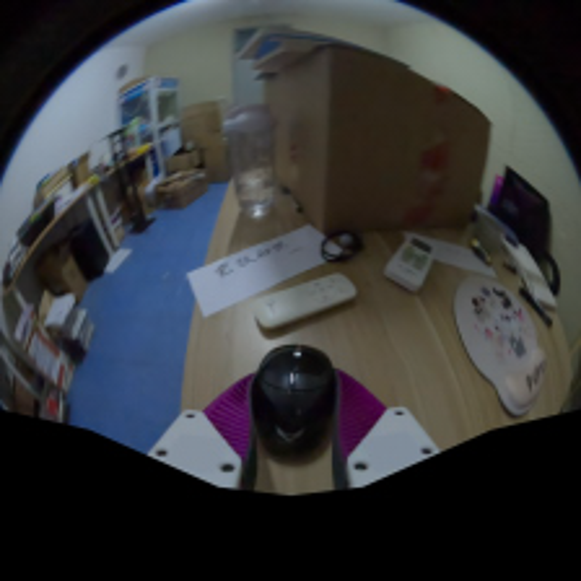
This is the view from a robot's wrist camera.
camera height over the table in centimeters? 20.4
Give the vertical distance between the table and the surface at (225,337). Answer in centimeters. 0.0
